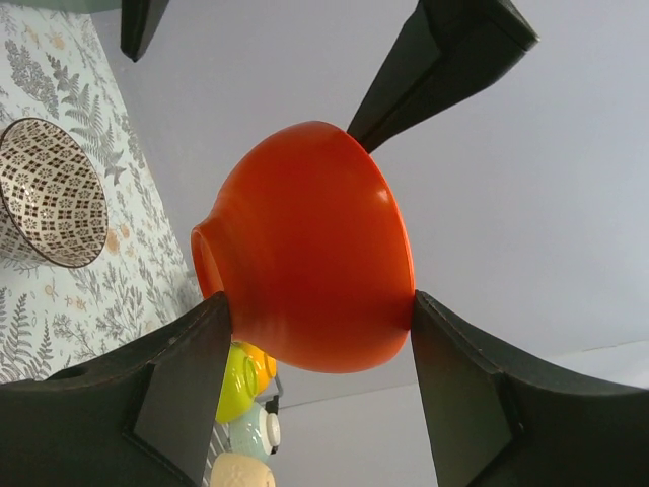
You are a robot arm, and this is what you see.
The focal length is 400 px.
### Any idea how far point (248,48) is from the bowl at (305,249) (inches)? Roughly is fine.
21in.

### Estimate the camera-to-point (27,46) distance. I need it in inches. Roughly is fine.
15in.

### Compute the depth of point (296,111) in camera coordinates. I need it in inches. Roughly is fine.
24in.

